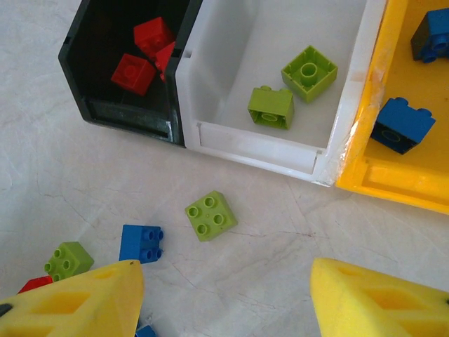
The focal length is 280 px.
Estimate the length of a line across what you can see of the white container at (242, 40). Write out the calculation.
Actual span ≈ 12.0 cm
Opposite edges: (186, 47), (361, 94)
Span in pixels = √((361 - 186)² + (94 - 47)²) = 181 px
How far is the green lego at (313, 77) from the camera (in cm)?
23.3
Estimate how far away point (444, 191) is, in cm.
16.2
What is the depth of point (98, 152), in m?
0.301
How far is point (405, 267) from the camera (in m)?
0.194
